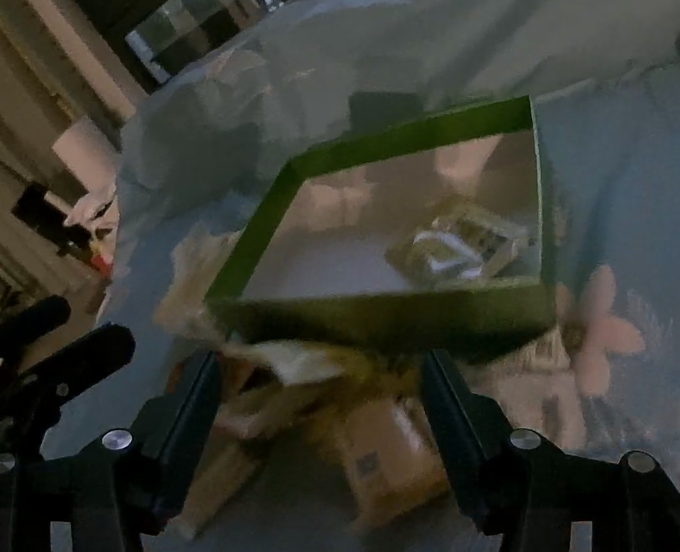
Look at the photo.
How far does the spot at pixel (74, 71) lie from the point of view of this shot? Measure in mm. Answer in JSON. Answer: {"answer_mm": 1099}
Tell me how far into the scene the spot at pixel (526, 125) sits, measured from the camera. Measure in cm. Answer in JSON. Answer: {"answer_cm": 31.7}
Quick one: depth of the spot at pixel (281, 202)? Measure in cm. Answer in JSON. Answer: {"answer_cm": 43.1}
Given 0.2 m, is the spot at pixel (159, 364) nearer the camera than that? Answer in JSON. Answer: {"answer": false}
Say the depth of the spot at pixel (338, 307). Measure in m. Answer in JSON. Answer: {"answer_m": 0.259}
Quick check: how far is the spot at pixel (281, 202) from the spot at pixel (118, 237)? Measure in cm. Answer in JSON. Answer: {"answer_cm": 48.8}
